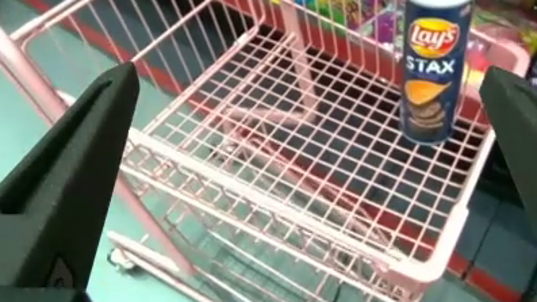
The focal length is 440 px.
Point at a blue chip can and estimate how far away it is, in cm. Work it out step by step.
Pixel: (434, 52)
Endpoints: (403, 49), (465, 59)
Span in the image = √((465 - 403)² + (59 - 49)²) = 63 px
True span ≈ 6.4 cm
Depth = focal length × true span / span in the image = 440 × 6.4 / 63 = 44.7 cm
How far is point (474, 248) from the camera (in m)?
0.968
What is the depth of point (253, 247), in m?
1.065
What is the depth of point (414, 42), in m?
0.447
